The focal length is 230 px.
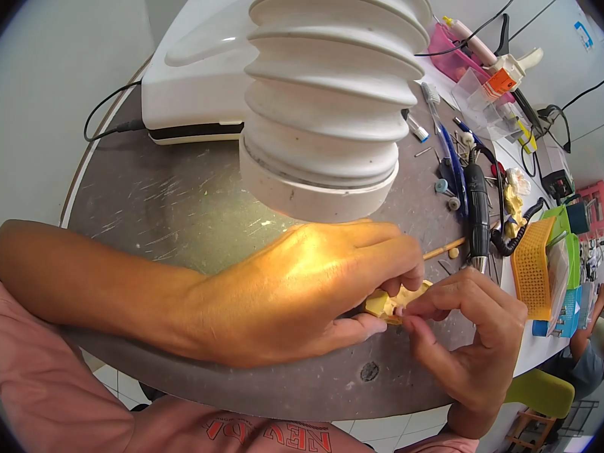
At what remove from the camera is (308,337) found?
0.106 m

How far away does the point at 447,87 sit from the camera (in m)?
0.268

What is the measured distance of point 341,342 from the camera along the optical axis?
0.125 m

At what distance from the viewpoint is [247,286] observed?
106mm

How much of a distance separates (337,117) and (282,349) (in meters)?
0.102

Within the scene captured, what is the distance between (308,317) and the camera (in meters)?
0.095

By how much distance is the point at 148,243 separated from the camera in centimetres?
14.6

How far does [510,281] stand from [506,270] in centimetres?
2.5

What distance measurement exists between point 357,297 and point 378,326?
0.201 ft

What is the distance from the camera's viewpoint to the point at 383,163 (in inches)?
2.74

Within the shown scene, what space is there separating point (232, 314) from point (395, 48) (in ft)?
0.382

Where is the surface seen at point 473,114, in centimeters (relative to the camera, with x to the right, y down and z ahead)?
(27.1, -17.7, 26.0)

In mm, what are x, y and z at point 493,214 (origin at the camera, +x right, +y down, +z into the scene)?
(251, -16, 228)

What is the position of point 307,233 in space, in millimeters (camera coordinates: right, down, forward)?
(3, 3, 108)

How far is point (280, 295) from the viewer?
0.317 ft

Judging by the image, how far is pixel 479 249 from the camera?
18.1cm

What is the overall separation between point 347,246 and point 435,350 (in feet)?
0.321
